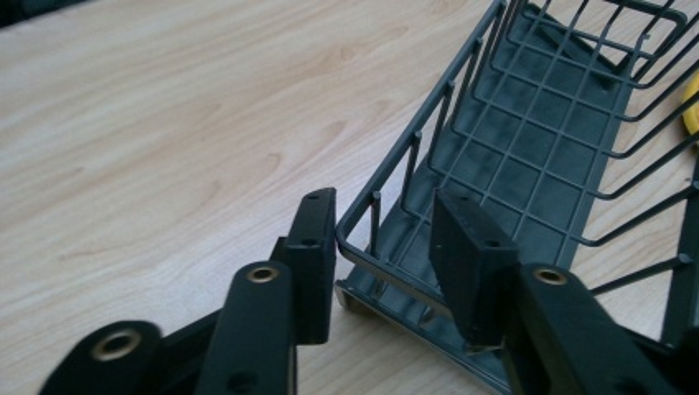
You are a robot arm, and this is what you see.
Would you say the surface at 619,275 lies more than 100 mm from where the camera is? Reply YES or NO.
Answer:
YES
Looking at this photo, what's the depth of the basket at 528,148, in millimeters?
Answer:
228 mm
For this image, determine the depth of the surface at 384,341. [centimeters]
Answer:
18.4 cm
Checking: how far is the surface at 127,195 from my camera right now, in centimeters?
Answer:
22.7 cm
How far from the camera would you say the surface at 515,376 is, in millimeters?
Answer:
68 mm
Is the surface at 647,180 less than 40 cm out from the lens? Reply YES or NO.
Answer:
YES
